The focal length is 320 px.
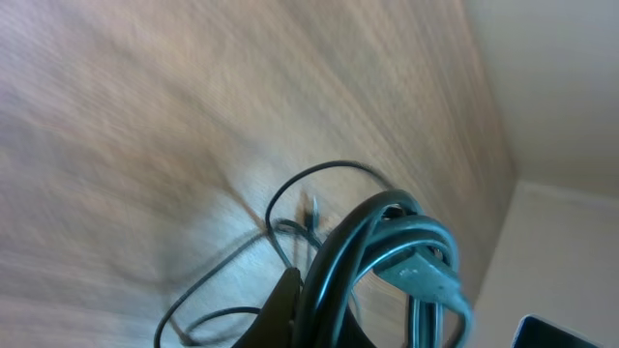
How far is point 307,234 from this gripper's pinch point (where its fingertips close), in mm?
195

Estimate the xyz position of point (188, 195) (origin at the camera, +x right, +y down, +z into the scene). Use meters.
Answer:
(-0.080, 0.014, 0.205)

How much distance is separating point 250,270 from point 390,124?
0.21 metres

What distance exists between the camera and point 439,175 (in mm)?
456

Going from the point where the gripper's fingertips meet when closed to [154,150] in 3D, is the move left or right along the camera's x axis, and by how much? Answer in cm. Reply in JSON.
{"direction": "left", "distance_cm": 9.2}

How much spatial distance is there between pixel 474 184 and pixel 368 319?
32.5cm

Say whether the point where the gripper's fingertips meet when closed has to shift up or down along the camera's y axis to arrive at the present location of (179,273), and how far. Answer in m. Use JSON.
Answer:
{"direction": "down", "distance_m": 0.033}

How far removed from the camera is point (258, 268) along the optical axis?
0.26 m

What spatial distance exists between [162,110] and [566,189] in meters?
0.85

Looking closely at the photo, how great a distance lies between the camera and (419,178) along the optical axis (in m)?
0.42

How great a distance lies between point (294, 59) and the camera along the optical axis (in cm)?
24.4

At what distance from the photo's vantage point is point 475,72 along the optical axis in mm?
478

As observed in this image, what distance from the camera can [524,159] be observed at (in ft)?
2.25

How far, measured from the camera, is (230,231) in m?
0.23

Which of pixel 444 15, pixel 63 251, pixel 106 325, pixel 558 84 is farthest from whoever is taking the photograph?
pixel 558 84

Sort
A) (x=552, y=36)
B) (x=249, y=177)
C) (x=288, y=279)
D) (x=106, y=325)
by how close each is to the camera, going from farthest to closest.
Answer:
(x=552, y=36)
(x=249, y=177)
(x=106, y=325)
(x=288, y=279)

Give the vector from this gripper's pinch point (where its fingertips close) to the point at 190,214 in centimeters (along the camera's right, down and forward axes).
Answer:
(-7.9, -0.7, 11.3)

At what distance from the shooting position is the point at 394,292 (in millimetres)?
426

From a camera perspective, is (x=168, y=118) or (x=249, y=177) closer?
(x=168, y=118)

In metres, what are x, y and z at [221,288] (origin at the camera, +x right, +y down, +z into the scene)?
(-0.067, 0.086, 0.235)

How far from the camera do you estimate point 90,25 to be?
0.510 feet

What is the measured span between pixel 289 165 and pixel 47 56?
16.3 centimetres

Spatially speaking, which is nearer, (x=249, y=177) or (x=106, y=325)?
(x=106, y=325)

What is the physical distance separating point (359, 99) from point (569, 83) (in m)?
0.39

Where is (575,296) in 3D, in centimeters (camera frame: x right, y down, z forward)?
(53.9, 24.7, 62.9)

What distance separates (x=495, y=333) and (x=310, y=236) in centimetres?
63.0
